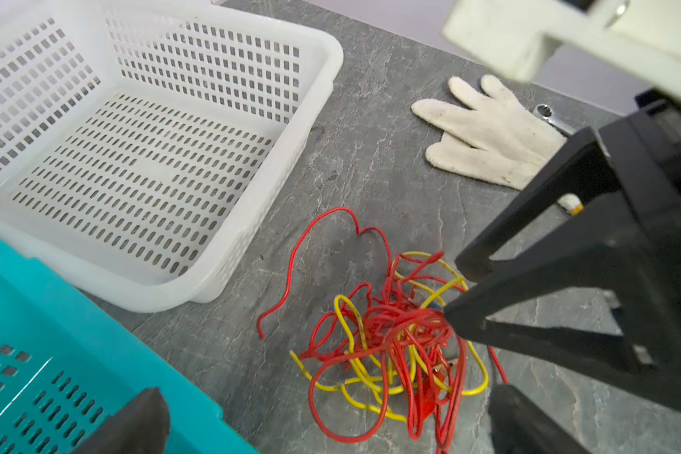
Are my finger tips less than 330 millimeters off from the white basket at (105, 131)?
no
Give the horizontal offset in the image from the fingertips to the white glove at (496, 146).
right 189 millimeters
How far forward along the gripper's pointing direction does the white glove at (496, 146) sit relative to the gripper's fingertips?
285 millimeters
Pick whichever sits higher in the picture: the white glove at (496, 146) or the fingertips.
the white glove at (496, 146)
